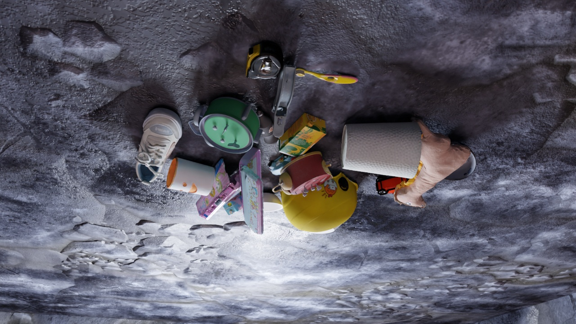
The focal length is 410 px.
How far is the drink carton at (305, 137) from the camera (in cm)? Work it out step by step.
Opposite edges: (284, 154), (320, 118)
Real size across the line of sight ≈ 12.1 cm
Apparent size = √((320 − 284)² + (154 − 118)²) = 51 px
Depth = focal length × real size ÷ apparent size = 410 × 12.1 ÷ 51 = 97.3 cm
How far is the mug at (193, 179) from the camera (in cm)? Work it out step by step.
Opposite edges: (168, 171), (213, 182)
Real size across the line of sight ≈ 12.3 cm
Apparent size = √((213 − 168)² + (182 − 171)²) = 46 px
Depth = focal length × real size ÷ apparent size = 410 × 12.3 ÷ 46 = 109.6 cm
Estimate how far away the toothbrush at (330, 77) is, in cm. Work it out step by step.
Opposite edges: (295, 72), (356, 81)
Real size across the line of sight ≈ 12.5 cm
Apparent size = √((356 − 295)² + (81 − 72)²) = 62 px
Depth = focal length × real size ÷ apparent size = 410 × 12.5 ÷ 62 = 82.7 cm
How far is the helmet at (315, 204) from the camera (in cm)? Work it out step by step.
Opposite edges: (283, 211), (358, 188)
Real size across the line of sight ≈ 22.4 cm
Apparent size = √((358 − 283)² + (211 − 188)²) = 78 px
Depth = focal length × real size ÷ apparent size = 410 × 22.4 ÷ 78 = 117.7 cm
